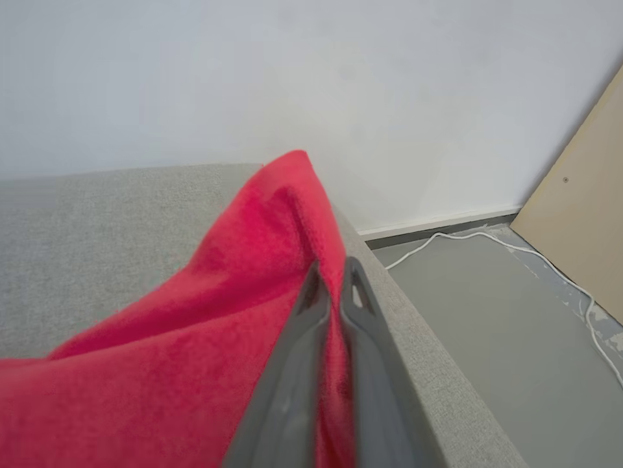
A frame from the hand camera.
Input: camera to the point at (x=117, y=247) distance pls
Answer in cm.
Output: about 21.8 centimetres
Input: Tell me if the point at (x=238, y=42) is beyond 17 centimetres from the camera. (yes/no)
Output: yes
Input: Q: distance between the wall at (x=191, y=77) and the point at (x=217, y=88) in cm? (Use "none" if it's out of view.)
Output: about 3.3 centimetres
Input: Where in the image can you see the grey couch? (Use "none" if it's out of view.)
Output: (x=29, y=260)
